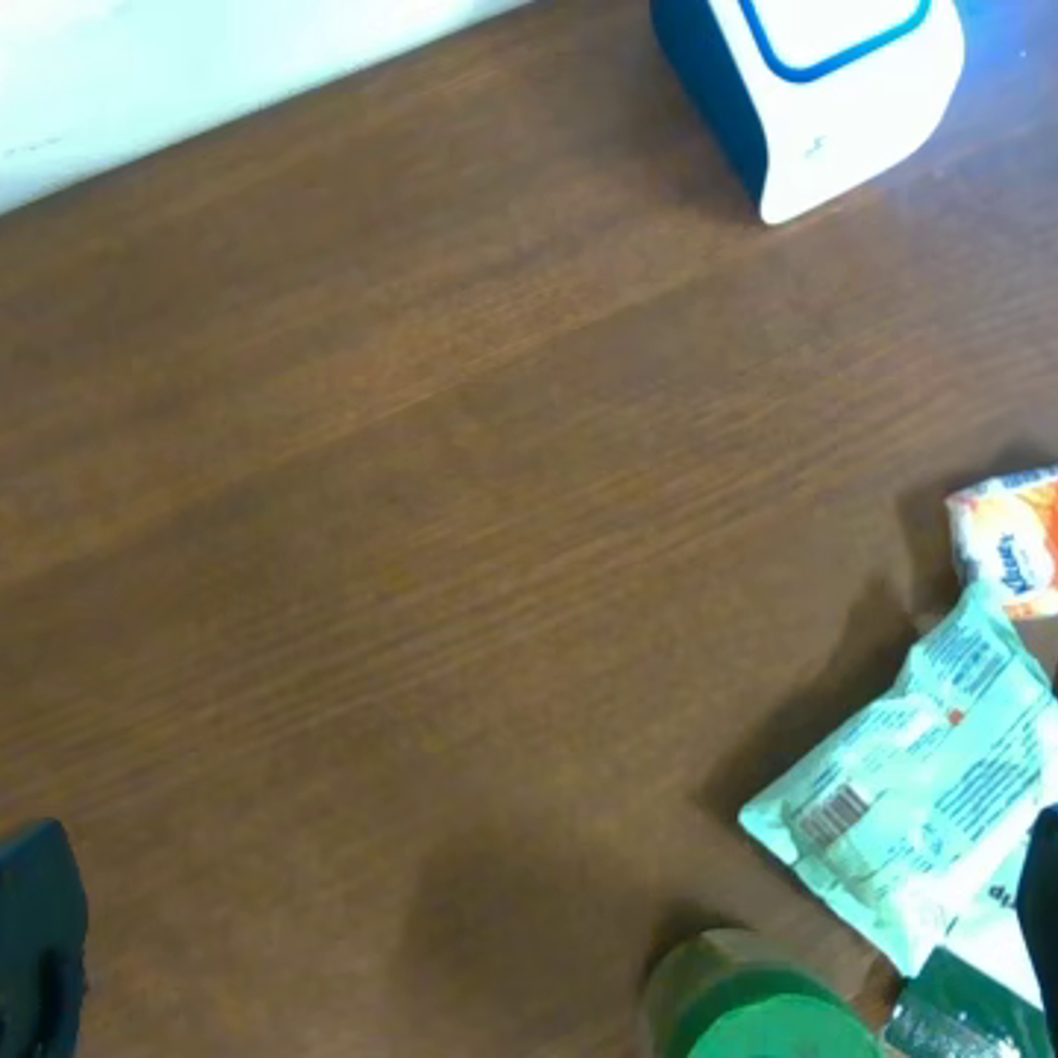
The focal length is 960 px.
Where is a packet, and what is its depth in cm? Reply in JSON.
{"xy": [897, 812], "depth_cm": 34.0}
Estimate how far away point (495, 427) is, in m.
0.39
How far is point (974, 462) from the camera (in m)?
0.39
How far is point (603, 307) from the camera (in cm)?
40.2
